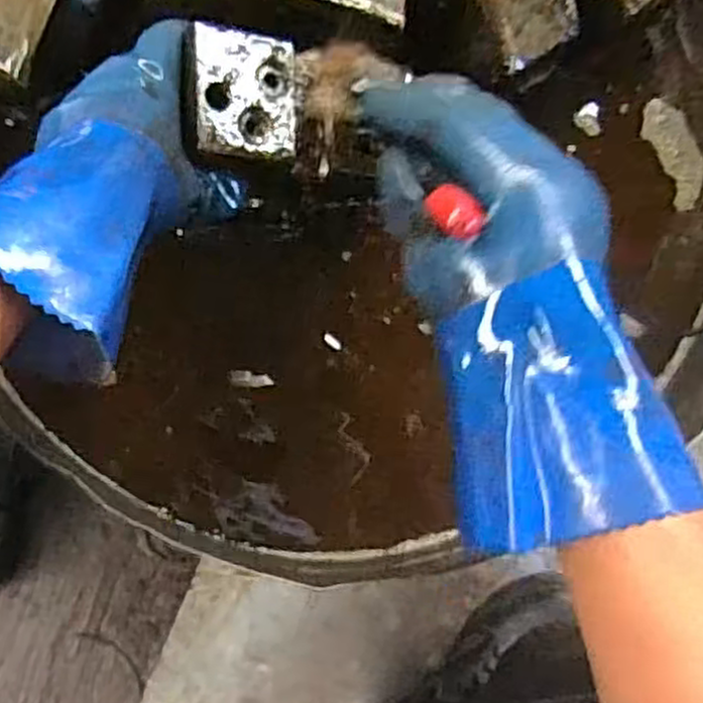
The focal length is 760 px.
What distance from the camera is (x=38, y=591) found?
76.3 centimetres

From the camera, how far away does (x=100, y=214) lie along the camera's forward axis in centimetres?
35.1

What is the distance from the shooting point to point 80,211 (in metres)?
0.345

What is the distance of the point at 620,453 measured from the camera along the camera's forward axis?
1.055ft

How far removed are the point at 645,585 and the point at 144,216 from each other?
27.2cm

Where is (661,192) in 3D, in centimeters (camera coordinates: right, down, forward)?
(21.4, -10.8, 59.8)

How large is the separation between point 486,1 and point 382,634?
60.6 centimetres

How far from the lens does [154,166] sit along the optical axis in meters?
0.387

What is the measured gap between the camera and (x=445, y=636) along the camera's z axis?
32.34 inches

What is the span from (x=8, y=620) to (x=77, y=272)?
1.928 feet

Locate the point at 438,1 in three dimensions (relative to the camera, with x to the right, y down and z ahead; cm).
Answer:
(5.3, -24.0, 57.8)

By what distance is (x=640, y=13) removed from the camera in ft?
1.781

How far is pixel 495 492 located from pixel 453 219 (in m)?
0.115

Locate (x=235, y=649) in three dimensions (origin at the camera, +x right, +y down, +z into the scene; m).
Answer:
(-0.129, 0.324, 0.783)

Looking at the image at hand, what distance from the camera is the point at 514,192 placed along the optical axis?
0.338 m

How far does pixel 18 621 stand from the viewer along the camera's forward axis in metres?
0.754

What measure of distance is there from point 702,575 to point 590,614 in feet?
0.157
